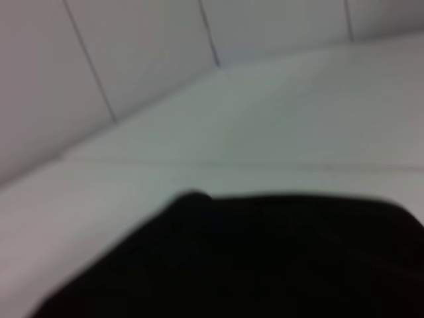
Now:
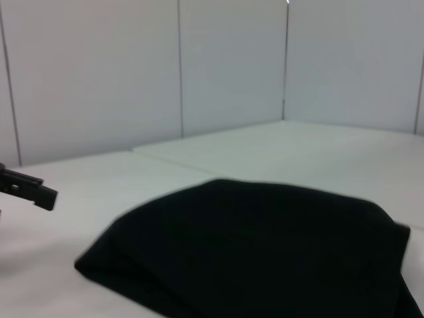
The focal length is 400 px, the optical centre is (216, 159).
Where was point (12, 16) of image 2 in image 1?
out of view
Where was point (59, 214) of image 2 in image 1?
out of view
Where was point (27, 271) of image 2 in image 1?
out of view
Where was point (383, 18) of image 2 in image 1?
out of view
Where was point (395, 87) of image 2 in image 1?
out of view
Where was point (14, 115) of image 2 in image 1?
out of view
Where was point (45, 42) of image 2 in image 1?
out of view
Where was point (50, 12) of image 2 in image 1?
out of view
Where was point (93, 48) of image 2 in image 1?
out of view
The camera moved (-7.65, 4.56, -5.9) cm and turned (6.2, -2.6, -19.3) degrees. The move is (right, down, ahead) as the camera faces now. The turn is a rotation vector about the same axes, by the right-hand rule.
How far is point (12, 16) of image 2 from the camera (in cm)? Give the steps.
Same point in image 1: out of view, so can't triangulate
Depth by eye ≈ 77.8 cm
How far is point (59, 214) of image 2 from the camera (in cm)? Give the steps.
Same point in image 1: out of view, so can't triangulate
Depth by eye ≈ 53.2 cm
